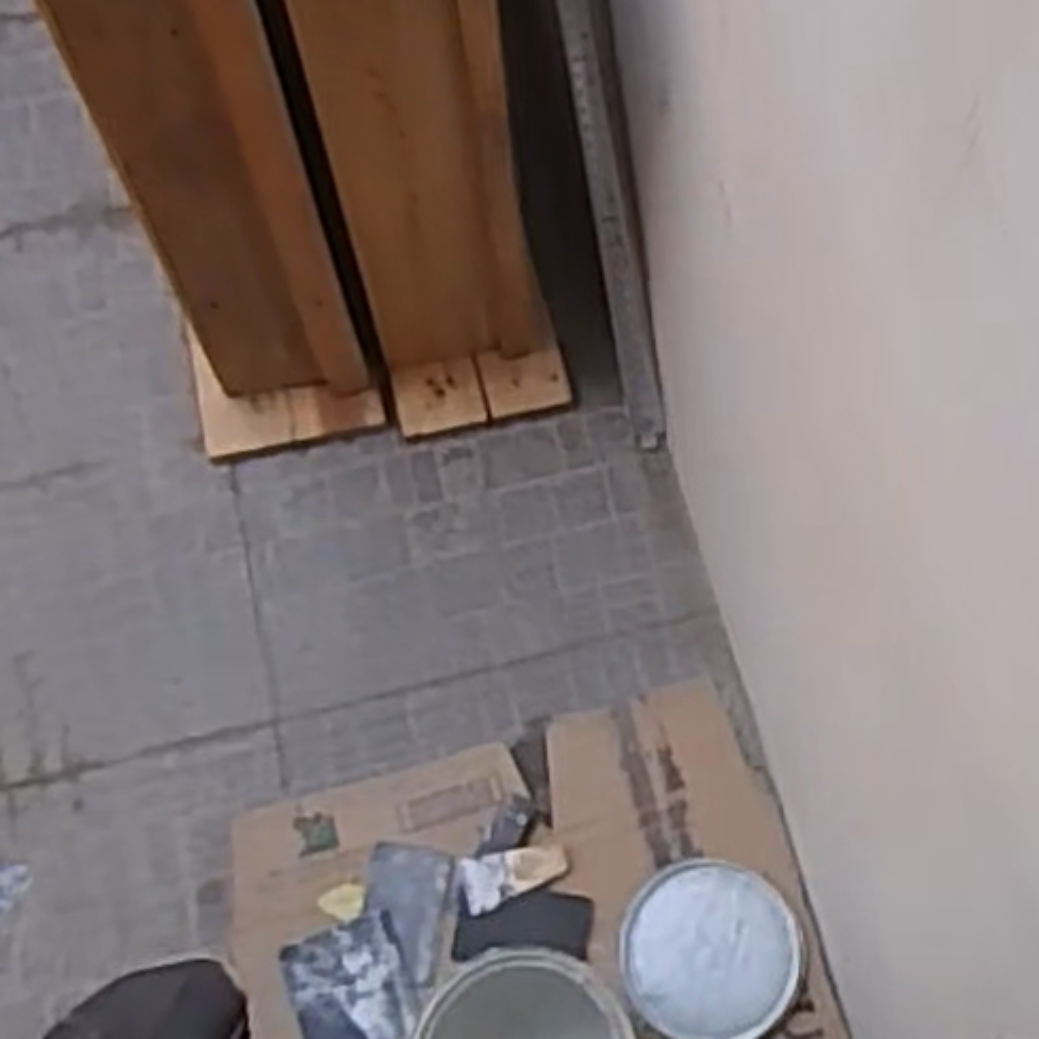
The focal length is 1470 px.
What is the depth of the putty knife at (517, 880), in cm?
136.2
